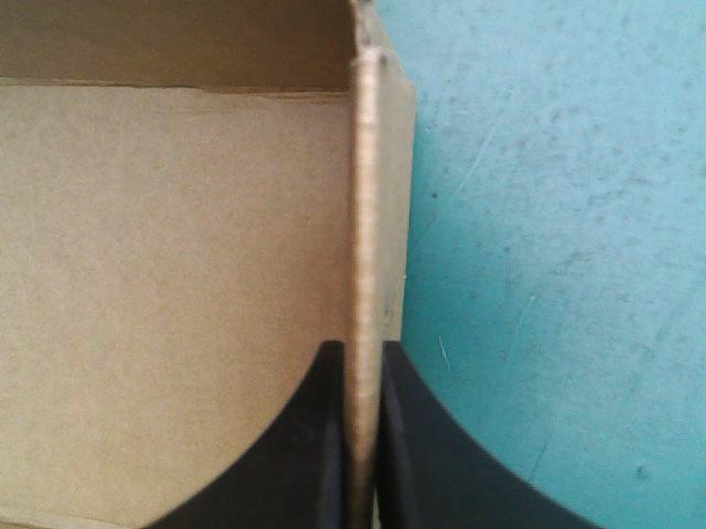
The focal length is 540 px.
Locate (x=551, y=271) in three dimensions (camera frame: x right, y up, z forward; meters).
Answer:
(0.068, -0.011, 0.187)

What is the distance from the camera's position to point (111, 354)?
213 mm

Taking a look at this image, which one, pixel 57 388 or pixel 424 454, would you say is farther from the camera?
pixel 57 388

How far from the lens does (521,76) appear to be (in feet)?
0.608

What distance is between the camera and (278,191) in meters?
0.195

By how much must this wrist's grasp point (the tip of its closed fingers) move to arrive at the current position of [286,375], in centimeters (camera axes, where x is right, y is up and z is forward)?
(-2.6, -1.9, 8.0)

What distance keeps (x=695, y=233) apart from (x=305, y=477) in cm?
16.3

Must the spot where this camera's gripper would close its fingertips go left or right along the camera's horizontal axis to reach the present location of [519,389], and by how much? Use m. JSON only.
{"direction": "right", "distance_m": 0.057}

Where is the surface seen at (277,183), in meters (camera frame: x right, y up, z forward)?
(-0.027, 0.020, 0.195)

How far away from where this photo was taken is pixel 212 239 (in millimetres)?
202

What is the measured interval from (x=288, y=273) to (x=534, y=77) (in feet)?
0.357

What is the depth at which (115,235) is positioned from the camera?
0.682 ft

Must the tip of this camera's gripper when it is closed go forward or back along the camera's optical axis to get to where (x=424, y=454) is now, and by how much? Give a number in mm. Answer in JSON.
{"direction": "back", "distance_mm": 46}

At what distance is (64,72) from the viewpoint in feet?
0.620

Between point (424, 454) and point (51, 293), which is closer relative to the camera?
point (424, 454)

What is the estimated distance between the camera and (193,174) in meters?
0.200

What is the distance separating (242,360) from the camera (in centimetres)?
20.5

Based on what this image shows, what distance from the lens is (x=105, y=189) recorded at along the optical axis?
0.677 feet

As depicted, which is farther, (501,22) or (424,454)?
(501,22)

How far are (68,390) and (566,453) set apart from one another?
0.188 m

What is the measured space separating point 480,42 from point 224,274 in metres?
0.123

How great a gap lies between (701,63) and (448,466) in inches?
6.56

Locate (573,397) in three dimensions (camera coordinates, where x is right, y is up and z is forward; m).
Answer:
(0.076, -0.054, 0.188)

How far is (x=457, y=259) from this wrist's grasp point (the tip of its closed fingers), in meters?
0.082
